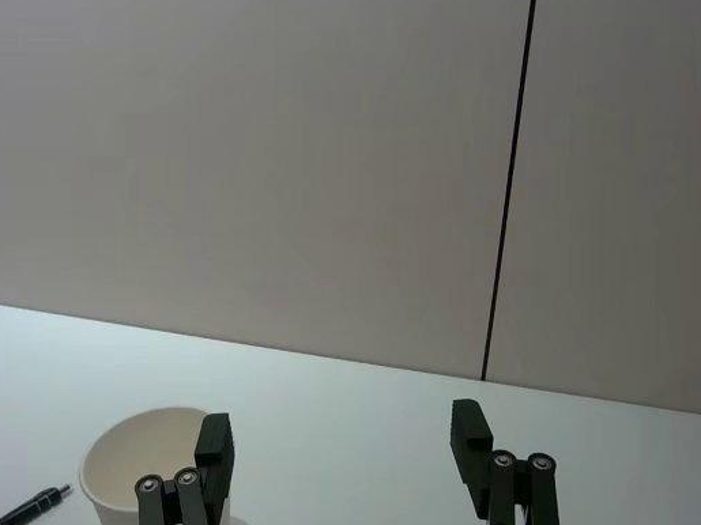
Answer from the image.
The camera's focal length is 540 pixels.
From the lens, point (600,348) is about 21.1 inches away.
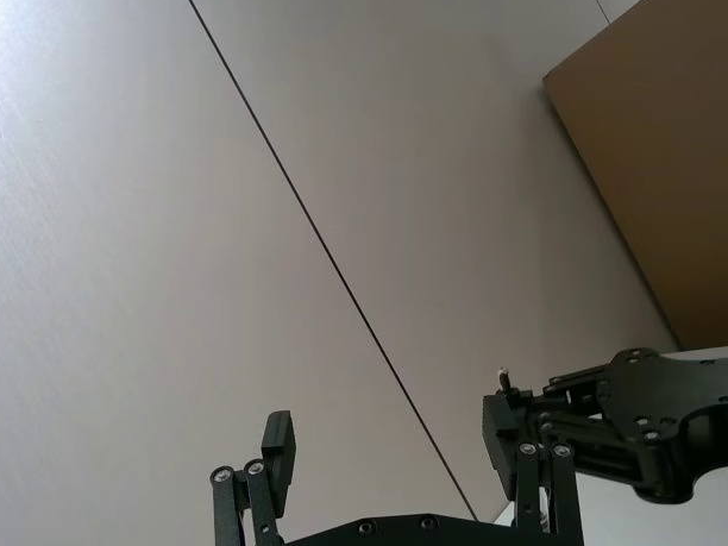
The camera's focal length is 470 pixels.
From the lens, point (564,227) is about 32.3 inches away.
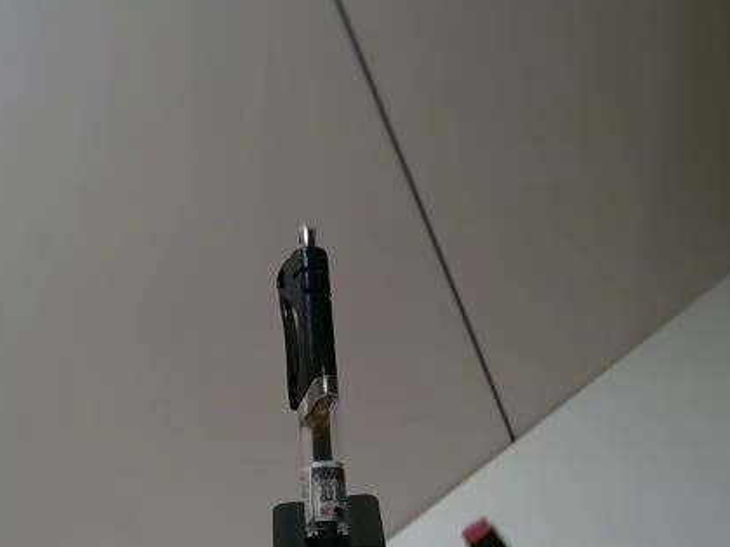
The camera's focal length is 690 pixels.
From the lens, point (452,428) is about 23.2 inches away.
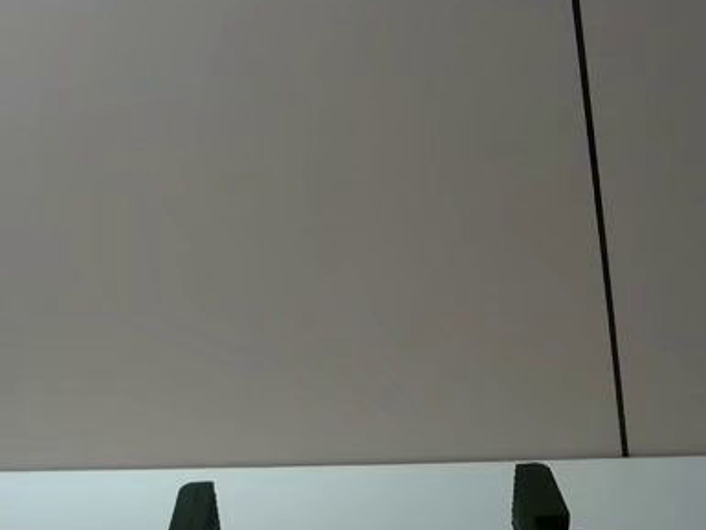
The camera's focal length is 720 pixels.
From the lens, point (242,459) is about 25.1 inches away.
